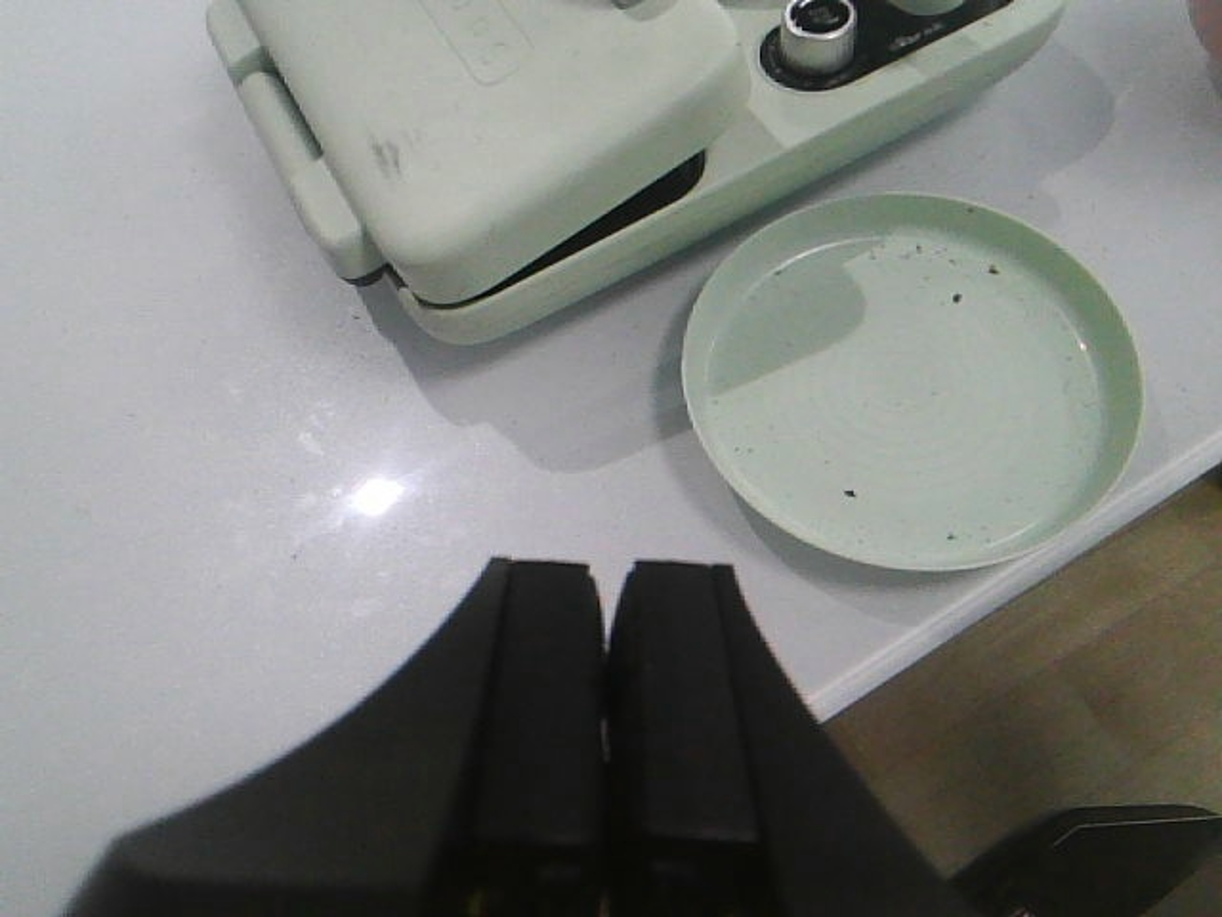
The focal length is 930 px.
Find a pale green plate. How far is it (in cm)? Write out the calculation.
Position in the image: (913, 377)
Edge pixels: (684, 365), (1141, 400)
Size in the image = √((1141 − 684)² + (400 − 365)²) = 458 px
True size ≈ 18.2 cm
Distance = focal length × true size ÷ size in the image = 930 × 18.2 ÷ 458 = 37.0 cm
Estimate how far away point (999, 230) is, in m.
0.428
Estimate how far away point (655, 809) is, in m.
0.073
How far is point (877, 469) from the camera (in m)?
0.386
